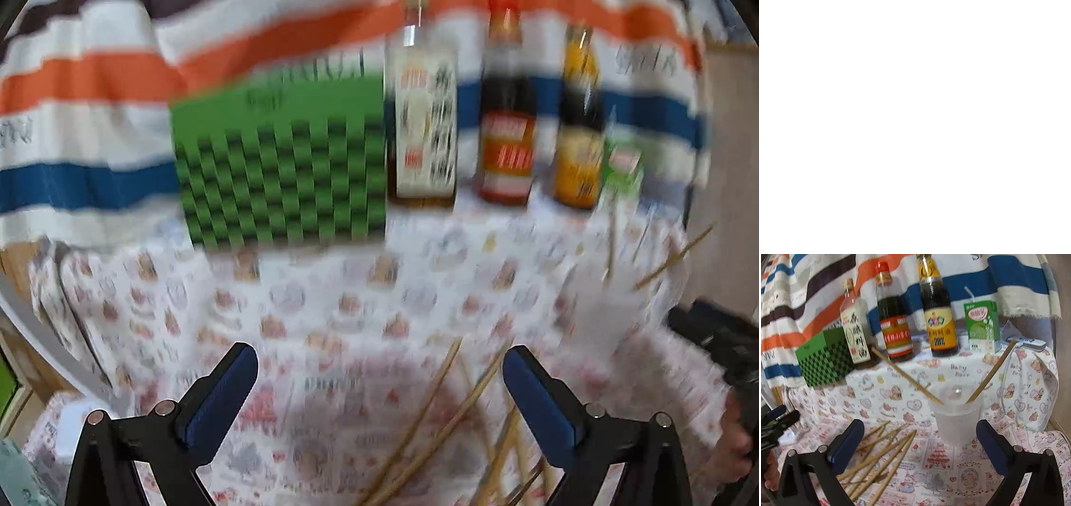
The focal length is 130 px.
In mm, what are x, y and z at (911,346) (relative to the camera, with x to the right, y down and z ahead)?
(-10, -76, 297)

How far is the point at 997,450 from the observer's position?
0.211 feet

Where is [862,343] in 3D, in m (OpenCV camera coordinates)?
(-0.129, -0.087, 0.292)

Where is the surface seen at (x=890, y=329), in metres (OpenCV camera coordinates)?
(-0.054, -0.107, 0.265)

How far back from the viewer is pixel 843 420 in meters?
0.378

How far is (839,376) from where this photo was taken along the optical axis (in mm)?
290

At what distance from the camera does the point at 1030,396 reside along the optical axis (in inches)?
9.24

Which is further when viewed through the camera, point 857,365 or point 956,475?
point 857,365

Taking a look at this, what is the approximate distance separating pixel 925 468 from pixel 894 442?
100mm

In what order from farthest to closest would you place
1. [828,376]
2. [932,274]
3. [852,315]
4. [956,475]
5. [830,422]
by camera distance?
1. [830,422]
2. [828,376]
3. [852,315]
4. [932,274]
5. [956,475]

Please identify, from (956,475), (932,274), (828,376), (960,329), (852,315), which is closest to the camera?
(956,475)

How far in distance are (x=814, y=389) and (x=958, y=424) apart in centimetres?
44.2

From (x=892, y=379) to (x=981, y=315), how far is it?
23.1cm

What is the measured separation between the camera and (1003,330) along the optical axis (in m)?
0.276

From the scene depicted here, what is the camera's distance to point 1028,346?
0.203 metres

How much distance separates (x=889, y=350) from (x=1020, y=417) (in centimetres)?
35.7

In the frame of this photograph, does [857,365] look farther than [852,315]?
Yes

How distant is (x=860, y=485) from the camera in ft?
0.538

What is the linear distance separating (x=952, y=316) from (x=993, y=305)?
0.088 m

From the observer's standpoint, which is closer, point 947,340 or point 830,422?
point 947,340

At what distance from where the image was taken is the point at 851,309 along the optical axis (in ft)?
0.845

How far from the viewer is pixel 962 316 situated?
0.271 metres

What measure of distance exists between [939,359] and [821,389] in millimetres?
368
